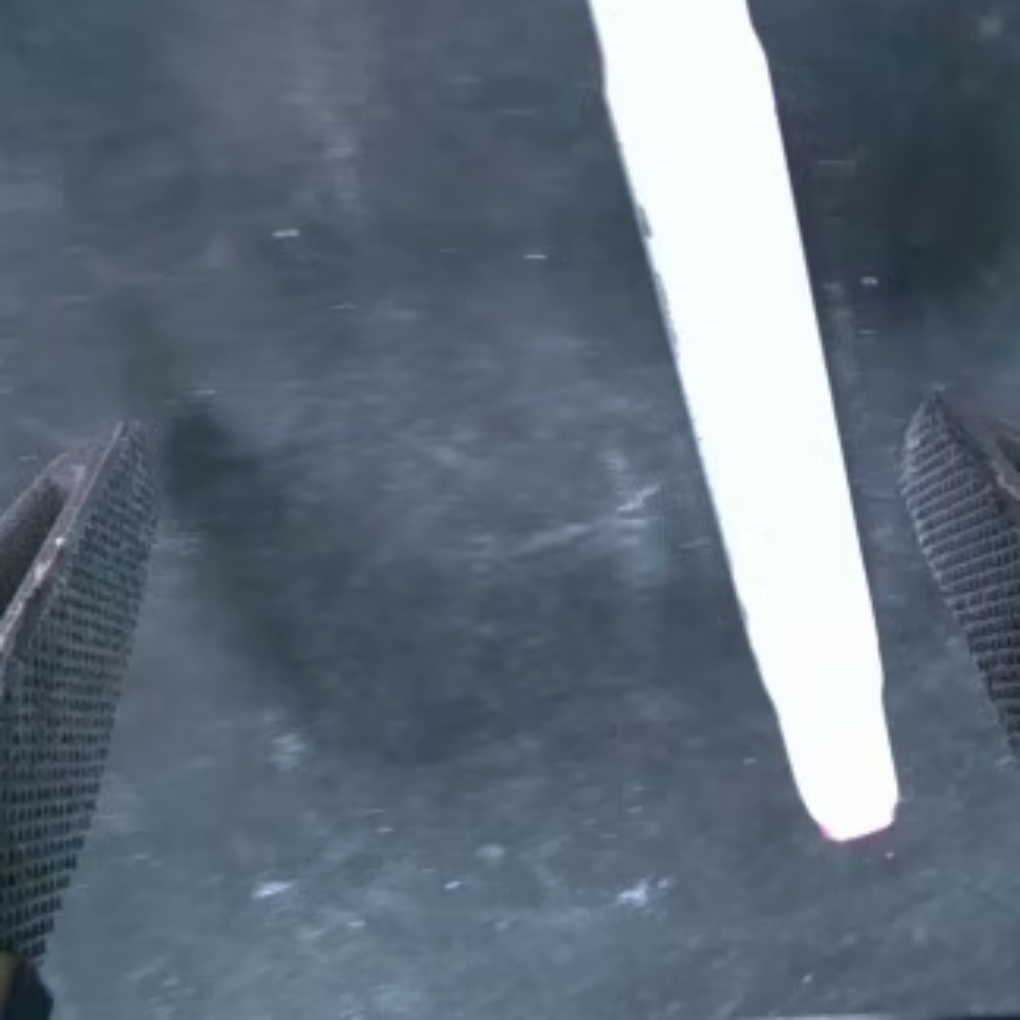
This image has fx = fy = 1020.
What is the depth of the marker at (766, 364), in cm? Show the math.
True size ≈ 2.0 cm
Endpoints: (682, 383), (827, 352)
Size in the image = √((827 - 682)² + (383 - 352)²) = 148 px
Distance = focal length · true size / size in the image = 1020 · 2.0 / 148 = 13.8 cm
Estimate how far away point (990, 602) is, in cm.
10.5
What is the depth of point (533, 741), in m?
0.16
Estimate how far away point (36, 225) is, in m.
0.12
